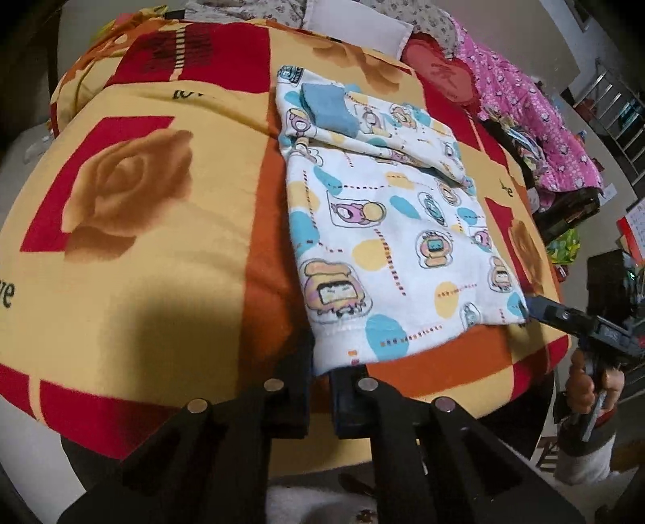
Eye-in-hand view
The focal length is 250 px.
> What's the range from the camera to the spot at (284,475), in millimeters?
96
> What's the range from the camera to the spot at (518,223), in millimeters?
328
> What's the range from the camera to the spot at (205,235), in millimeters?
133
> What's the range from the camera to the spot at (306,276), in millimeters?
113
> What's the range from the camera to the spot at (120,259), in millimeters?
106
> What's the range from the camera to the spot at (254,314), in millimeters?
126
